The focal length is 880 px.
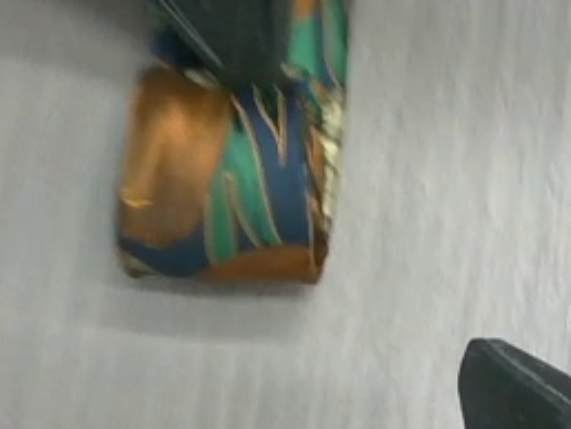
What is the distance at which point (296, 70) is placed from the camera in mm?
268

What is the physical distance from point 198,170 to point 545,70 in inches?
4.93

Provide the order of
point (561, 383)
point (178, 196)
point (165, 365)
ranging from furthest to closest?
point (165, 365) → point (178, 196) → point (561, 383)

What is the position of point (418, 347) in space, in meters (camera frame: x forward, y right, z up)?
(0.270, 0.041, -0.041)

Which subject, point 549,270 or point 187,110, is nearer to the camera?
point 187,110

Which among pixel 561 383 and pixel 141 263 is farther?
pixel 141 263

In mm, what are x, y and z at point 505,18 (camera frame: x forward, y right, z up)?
(301, 73, 66)

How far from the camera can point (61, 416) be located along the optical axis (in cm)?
26.5

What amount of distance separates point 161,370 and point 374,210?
8.5 cm

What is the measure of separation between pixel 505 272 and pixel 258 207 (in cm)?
8.4

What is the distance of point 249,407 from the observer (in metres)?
0.27

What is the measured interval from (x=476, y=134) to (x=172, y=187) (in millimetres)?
104

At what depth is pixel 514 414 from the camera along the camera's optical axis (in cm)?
12.8

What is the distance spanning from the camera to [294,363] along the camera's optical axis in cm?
26.9

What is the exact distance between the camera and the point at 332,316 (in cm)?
27.3

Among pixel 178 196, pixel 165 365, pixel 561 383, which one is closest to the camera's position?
pixel 561 383

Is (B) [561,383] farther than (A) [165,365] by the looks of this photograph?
No

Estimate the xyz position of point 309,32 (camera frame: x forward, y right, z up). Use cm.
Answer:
(27.8, 0.7, 5.7)

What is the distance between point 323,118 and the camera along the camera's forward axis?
27.4cm

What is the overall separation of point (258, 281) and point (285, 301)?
1.1 cm

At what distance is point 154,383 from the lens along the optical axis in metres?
0.27

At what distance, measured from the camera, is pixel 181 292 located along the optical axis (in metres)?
0.28

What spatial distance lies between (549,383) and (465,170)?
6.68 inches
